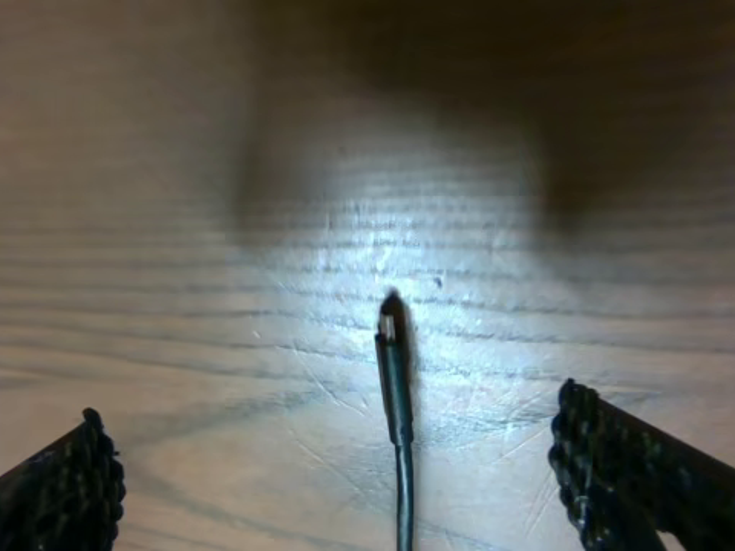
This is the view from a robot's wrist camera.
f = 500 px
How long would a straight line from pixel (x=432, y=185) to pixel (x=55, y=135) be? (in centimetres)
10.0 cm
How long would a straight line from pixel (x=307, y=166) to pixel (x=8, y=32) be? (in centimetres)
8.3 cm
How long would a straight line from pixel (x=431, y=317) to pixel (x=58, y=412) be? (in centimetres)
14.1 cm
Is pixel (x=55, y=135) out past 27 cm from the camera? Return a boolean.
False
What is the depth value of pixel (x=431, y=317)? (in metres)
0.133 m
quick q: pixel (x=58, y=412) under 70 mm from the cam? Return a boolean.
False
